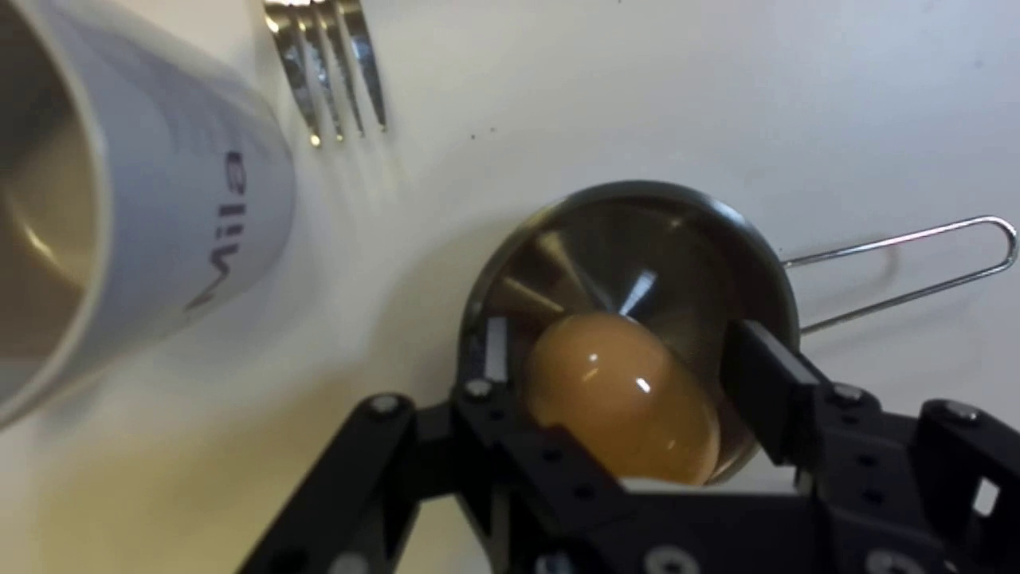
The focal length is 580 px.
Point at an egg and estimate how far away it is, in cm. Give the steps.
Pixel: (622, 391)
Opposite edges: (539, 338), (716, 463)
Size in the image = √((716 − 539)² + (463 − 338)²) = 217 px
Real size ≈ 6.2 cm
Distance = focal length × real size ÷ size in the image = 580 × 6.2 ÷ 217 = 16.6 cm
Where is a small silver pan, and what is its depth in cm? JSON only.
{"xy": [677, 239], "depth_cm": 19.0}
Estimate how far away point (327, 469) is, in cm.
9.8
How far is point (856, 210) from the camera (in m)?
0.190
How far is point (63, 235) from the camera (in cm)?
16.8
